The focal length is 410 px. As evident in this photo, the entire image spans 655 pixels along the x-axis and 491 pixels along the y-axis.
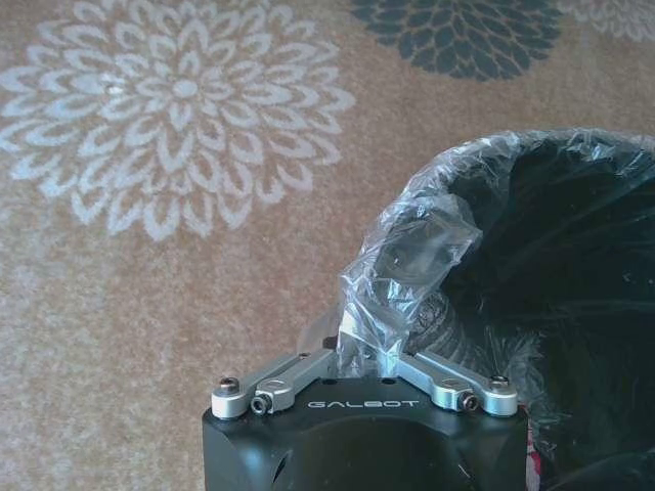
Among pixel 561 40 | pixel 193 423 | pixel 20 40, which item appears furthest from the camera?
pixel 561 40

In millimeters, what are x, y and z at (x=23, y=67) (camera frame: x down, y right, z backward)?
(-242, -401, -522)

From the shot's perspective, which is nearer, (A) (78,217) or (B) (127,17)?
(A) (78,217)

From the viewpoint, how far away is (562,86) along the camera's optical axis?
2.063 feet

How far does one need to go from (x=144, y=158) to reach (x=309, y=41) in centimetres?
30.1

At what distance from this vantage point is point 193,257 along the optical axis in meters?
0.452

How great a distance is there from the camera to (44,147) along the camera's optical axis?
18.95 inches

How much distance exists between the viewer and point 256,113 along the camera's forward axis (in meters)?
0.539

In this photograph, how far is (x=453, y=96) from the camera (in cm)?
59.4

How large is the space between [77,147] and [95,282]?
0.590 feet

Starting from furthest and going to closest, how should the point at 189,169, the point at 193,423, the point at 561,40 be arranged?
1. the point at 561,40
2. the point at 189,169
3. the point at 193,423

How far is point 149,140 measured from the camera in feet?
1.651

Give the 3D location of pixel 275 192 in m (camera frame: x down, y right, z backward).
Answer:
(-0.072, -0.066, -0.496)

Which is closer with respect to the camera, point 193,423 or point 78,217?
point 193,423

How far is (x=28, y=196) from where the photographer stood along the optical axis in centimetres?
45.5

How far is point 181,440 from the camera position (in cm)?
38.2

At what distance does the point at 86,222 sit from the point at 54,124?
0.148 m

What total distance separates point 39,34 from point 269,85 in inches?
12.59

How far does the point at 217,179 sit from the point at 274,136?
0.097 m

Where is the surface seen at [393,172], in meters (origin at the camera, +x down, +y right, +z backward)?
(-0.104, 0.084, -0.529)

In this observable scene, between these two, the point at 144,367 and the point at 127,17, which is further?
the point at 127,17

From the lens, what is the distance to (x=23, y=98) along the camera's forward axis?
0.504 m

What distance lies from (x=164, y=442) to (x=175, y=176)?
0.295 metres
